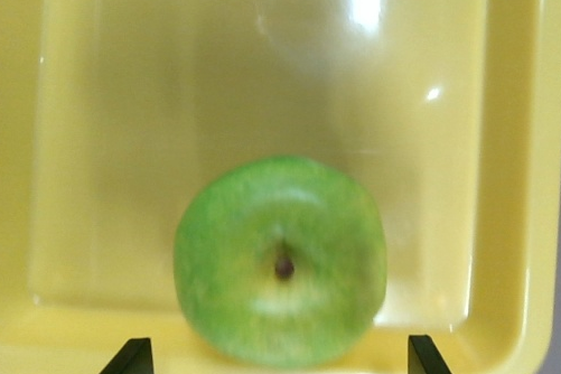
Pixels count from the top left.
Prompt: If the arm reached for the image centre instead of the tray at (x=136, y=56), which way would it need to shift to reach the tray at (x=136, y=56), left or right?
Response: Left

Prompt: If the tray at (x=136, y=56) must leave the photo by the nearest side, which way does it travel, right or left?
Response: Left

